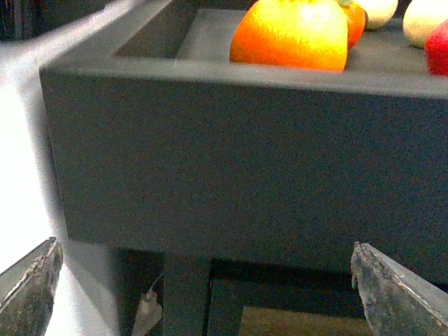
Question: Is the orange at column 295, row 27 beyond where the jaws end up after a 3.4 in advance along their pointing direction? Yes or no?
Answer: yes

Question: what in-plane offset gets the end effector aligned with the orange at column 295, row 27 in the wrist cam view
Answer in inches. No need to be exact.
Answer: right by 3 in and up by 1 in

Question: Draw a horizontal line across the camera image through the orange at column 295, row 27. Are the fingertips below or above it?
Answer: below

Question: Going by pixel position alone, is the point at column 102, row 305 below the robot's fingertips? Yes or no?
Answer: yes

